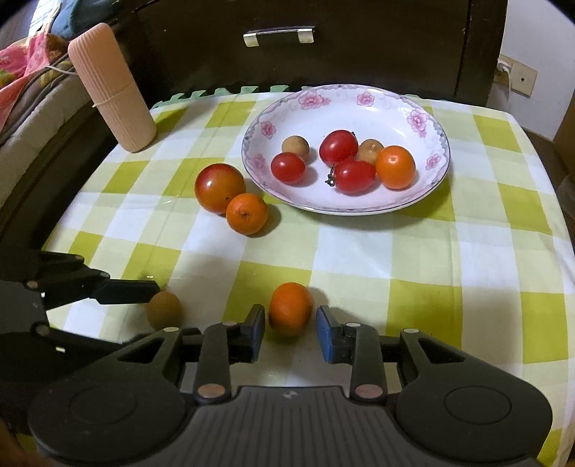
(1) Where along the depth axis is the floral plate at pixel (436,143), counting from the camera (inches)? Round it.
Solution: 8 inches
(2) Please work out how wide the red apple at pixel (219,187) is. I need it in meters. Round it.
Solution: 0.04 meters
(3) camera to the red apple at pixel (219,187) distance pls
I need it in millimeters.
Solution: 204 millimeters
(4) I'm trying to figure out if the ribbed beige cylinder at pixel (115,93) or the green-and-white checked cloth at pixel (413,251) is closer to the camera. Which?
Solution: the green-and-white checked cloth
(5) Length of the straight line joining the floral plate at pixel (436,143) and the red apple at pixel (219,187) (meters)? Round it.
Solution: 0.19 meters
